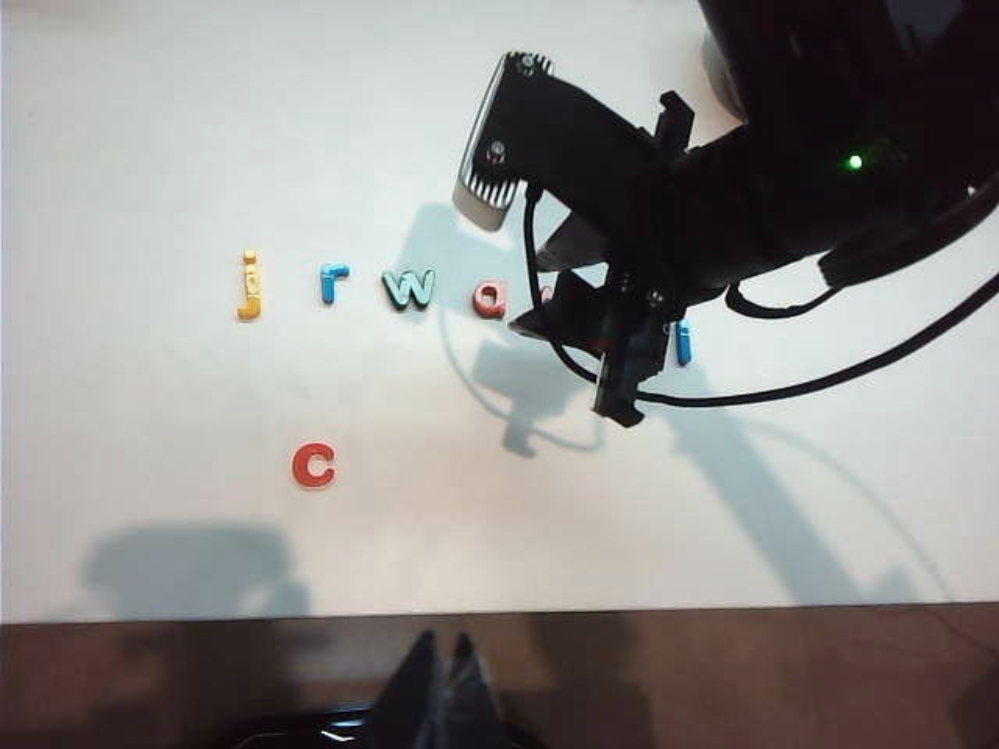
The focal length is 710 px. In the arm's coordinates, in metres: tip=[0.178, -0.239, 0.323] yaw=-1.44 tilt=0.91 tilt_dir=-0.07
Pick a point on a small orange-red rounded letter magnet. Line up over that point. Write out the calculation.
Small orange-red rounded letter magnet: at (309, 451)
Where the gripper would land: (315, 656)
Gap right in the image: about -0.028 m
Gap up in the image: about 0.107 m
Image right, in the arm's axes = (cos(yaw), sin(yaw)) = (cos(-1.44), sin(-1.44)) = (0.130, -0.991)
Image up, in the arm's axes = (-sin(yaw), cos(yaw)) = (0.991, 0.130)
Move = gap right * image right + gap up * image up = -0.028 * (0.130, -0.991) + 0.107 * (0.991, 0.130) = (0.102, 0.042) m
Target = tip + move = (0.178, -0.239) + (0.102, 0.042) = (0.280, -0.197) m
Distance to move = sqrt(0.102^2 + 0.042^2) = 0.110 m
Lined up before moving (within 0.02 m)? 0.110 >= 0.02, so no
